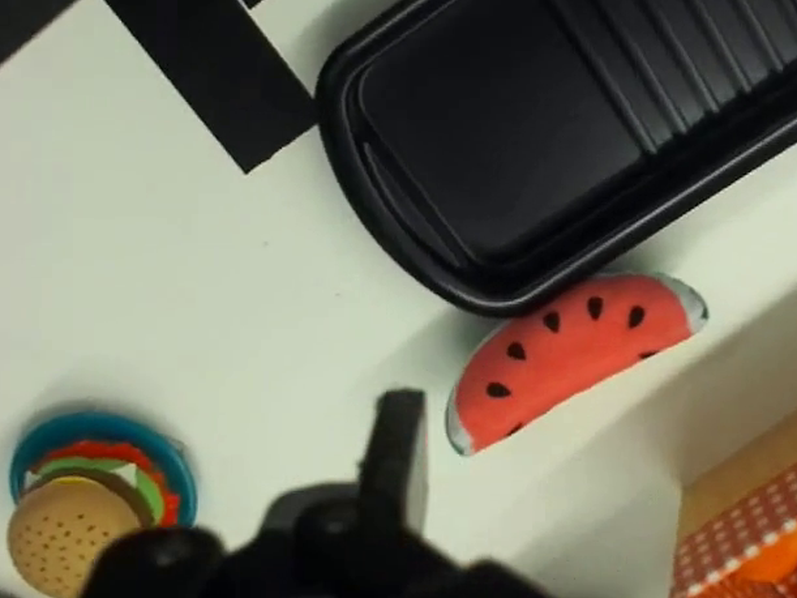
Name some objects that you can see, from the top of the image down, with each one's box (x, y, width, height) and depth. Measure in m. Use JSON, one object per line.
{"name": "red toy food", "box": [446, 274, 262, 180], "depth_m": 0.446}
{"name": "teal round plate", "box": [9, 410, 188, 116], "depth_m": 0.501}

